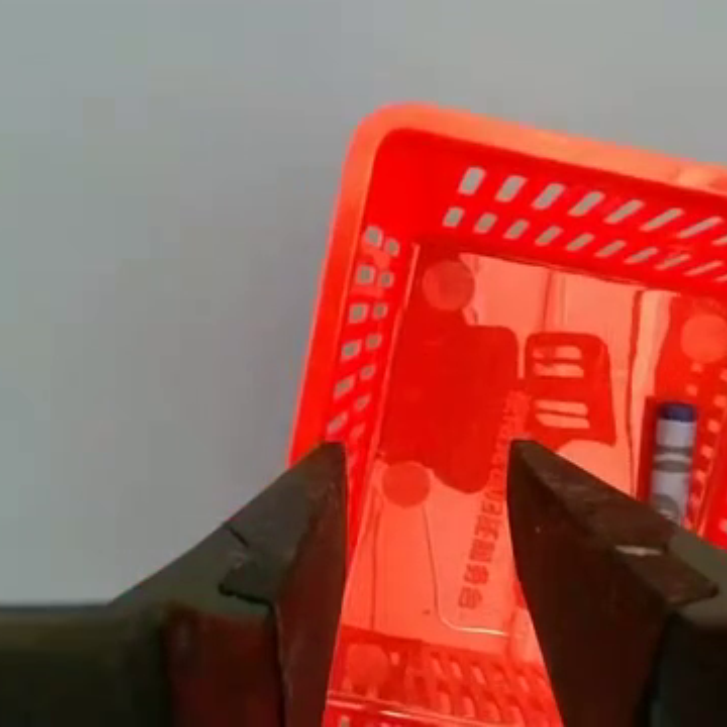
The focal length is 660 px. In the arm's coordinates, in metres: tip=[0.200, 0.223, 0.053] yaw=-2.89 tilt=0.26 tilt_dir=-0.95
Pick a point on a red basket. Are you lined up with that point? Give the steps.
Red basket: pixel (572, 279)
Spot straight below the gripper: (437, 416)
Gap right in the picture ≈ 0.031 m
Gap up in the picture ≈ 0.033 m
Picture right, in the arm's axes = (cos(yaw), sin(yaw)) = (cos(-2.89), sin(-2.89)) = (-0.969, -0.249)
Picture up, in the arm's axes = (-sin(yaw), cos(yaw)) = (0.249, -0.969)
Move = gap right * picture right + gap up * picture up = 0.031 * (-0.969, -0.249) + 0.033 * (0.249, -0.969) = (-0.022, -0.040) m
Goal = tip + move = (0.200, 0.223) + (-0.022, -0.040) = (0.178, 0.183) m
Length of the move = sqrt((-0.022)^2 + (-0.040)^2) = 0.046 m
Lined up (within 0.02 m)? 0.046 >= 0.02, so no
